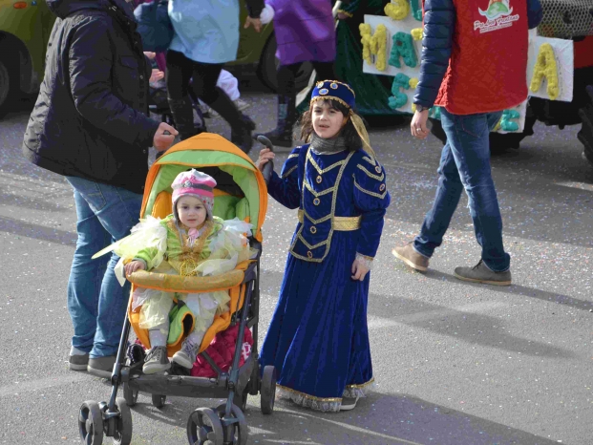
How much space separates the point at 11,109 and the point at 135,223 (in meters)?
11.4

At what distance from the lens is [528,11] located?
37.2 ft

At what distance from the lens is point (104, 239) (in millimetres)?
9013

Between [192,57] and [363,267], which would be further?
[192,57]

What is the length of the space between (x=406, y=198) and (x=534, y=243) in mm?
2043

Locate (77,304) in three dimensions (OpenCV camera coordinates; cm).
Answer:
(-106, 39, 896)

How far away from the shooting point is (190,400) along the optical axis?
8441mm

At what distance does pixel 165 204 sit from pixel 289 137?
899 centimetres

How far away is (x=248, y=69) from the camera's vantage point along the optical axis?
21926 mm

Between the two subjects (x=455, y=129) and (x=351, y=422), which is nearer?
(x=351, y=422)

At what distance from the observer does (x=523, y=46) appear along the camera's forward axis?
11.3 metres

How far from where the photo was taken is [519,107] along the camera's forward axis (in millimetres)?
13809

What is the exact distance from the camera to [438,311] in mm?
10594

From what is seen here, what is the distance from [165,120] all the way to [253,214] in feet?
32.9

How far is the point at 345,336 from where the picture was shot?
825cm

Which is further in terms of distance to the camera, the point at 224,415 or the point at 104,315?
the point at 104,315

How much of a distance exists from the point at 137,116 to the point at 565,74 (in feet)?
19.3

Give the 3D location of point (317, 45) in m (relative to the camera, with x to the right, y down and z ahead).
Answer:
(0.19, -1.59, 16.65)

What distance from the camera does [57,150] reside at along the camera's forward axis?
8387 millimetres

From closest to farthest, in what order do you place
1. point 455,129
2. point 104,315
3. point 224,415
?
1. point 224,415
2. point 104,315
3. point 455,129

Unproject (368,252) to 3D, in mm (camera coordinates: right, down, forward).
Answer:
(314, 132, 8147)

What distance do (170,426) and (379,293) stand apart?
132 inches

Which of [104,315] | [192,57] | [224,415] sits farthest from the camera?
[192,57]
